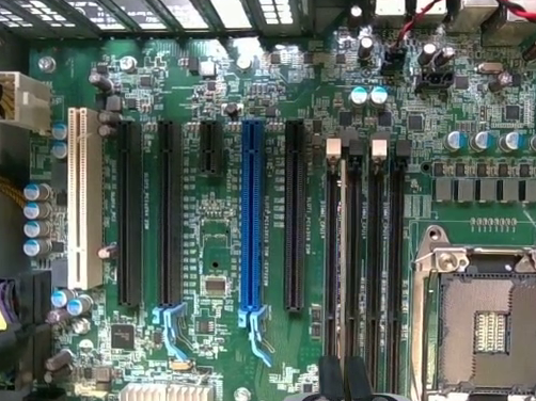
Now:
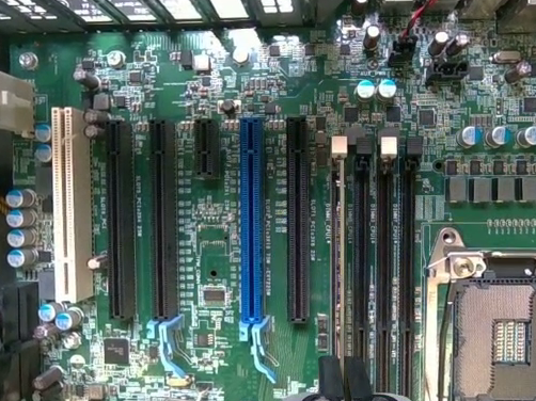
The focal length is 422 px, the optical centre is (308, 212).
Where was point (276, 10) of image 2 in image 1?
[277, 21]
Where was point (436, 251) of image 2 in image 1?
[422, 246]
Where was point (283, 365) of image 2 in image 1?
[279, 351]
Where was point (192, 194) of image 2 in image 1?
[196, 190]
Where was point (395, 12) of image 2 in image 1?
[387, 25]
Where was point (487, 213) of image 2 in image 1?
[470, 212]
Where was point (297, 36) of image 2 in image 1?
[296, 46]
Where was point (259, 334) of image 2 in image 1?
[257, 321]
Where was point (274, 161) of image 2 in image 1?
[274, 161]
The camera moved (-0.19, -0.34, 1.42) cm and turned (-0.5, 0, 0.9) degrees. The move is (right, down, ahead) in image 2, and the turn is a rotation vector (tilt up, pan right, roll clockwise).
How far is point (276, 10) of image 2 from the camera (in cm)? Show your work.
Same point in image 1: (277, 21)
Lens distortion: small
Corrected for the turn = (277, 21) rotated by (0.5, 0, -0.9) degrees = (274, 17)
Disparity in y = 17 - 10 = 7 px, too small to triangulate
Depth by eye ≈ 17.4 cm
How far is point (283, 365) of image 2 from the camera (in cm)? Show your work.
Same point in image 1: (279, 351)
Lens distortion: small
Corrected for the turn = (279, 351) rotated by (0.5, 0, -0.9) degrees = (281, 347)
Disparity in y = 347 - 365 = -18 px
Pixels from centre = 347 - 212 = 135 px
Depth = (focal length · move down - pixels from centre · move ahead) / disparity = (422 · (-0.34) - 135 · 1.42) / (-18) = (-143.48 - 191.7) / (-18) = -335.18 / (-18) = 18.6 cm
